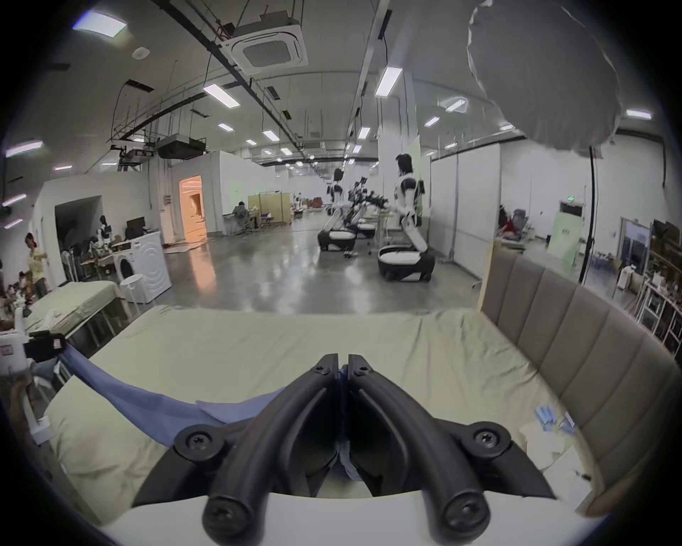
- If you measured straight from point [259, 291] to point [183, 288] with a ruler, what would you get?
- It comes to 1.34 m.
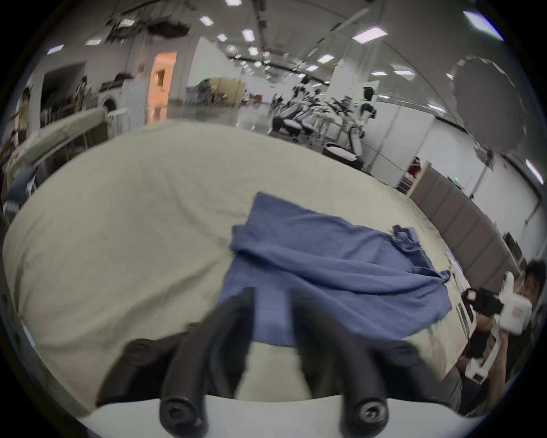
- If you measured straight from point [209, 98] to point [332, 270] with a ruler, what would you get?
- It comes to 7.38 m.
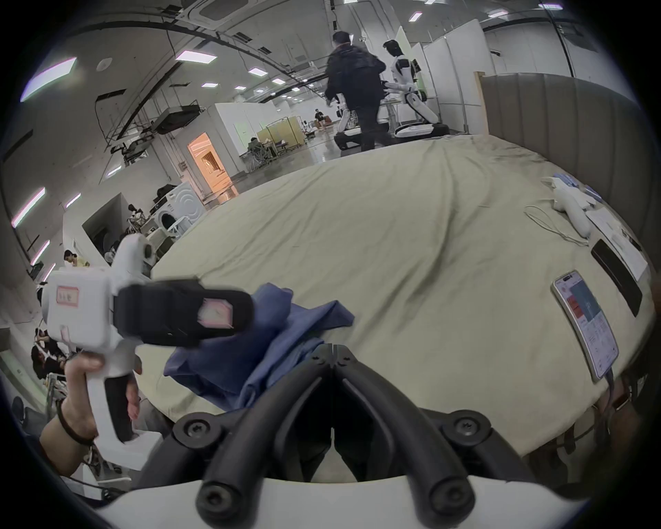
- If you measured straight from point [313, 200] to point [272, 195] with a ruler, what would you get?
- It comes to 0.31 m.
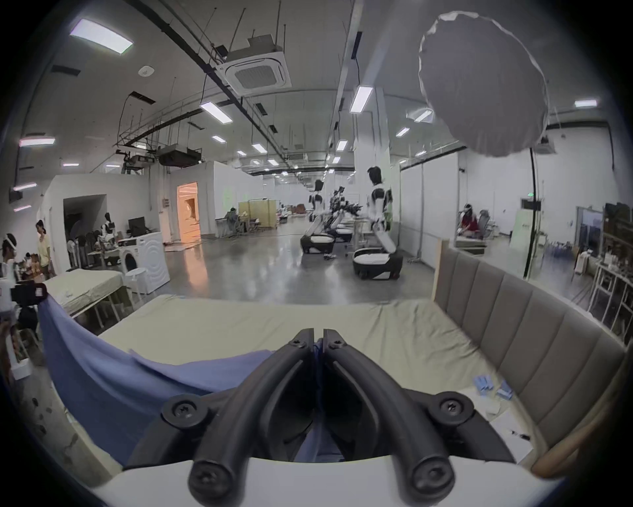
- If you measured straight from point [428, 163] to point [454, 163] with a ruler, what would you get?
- It comes to 0.76 m.
